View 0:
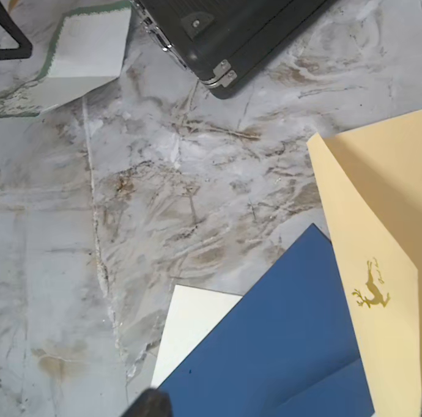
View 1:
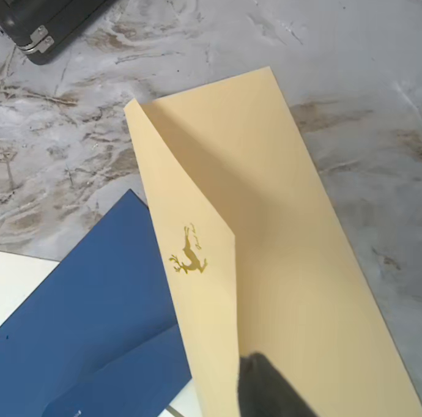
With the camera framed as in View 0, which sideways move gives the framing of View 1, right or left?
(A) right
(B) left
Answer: A
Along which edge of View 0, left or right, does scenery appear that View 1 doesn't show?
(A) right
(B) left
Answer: B
